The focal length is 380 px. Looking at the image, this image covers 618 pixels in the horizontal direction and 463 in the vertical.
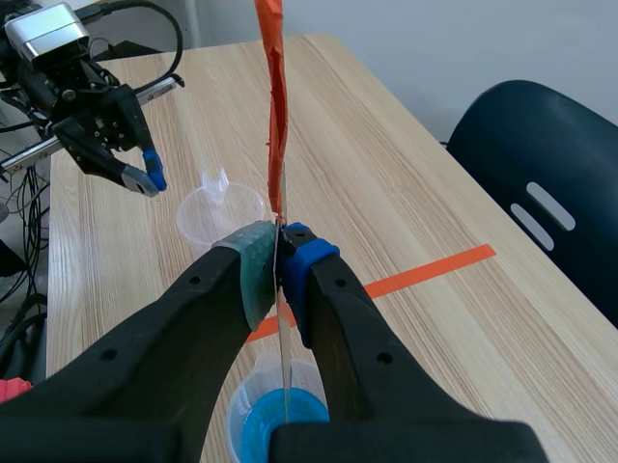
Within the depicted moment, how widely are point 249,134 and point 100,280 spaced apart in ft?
1.072

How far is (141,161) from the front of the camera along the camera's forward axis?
0.584 metres

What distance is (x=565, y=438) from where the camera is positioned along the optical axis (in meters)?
0.365

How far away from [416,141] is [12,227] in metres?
1.301

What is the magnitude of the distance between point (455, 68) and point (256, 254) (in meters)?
1.072

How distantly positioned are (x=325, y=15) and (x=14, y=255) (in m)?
1.096

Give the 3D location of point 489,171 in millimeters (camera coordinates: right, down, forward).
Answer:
(322, -108, 696)

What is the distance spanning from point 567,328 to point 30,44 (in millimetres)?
569

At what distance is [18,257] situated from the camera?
41.29 inches

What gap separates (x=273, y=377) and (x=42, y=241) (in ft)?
3.739

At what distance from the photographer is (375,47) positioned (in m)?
1.070

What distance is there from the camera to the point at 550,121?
2.003 feet

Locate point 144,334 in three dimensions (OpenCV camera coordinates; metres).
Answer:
(-0.031, 0.019, 0.069)

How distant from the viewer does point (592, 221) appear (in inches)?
22.02

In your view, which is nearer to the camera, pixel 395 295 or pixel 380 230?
pixel 395 295

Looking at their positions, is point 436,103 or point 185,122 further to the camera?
point 436,103

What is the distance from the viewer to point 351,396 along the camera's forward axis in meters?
0.067

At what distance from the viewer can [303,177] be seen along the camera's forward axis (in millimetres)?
580

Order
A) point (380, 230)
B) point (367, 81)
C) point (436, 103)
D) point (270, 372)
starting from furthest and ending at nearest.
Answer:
1. point (436, 103)
2. point (367, 81)
3. point (380, 230)
4. point (270, 372)

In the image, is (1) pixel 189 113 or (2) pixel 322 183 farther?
(1) pixel 189 113

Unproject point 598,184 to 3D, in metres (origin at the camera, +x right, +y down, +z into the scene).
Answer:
(0.418, -0.066, 0.551)

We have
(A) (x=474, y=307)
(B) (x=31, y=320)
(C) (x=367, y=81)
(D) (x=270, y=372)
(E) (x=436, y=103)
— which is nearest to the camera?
(D) (x=270, y=372)

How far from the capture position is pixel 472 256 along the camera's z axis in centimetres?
49.9
